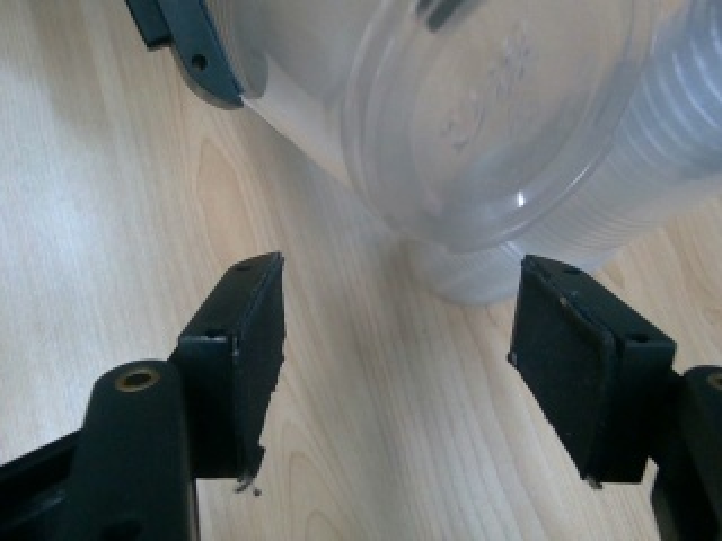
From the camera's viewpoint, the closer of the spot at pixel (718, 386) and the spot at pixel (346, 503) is the spot at pixel (718, 386).
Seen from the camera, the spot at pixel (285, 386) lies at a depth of 9.8 in.
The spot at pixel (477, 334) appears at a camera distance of 11.1 in.
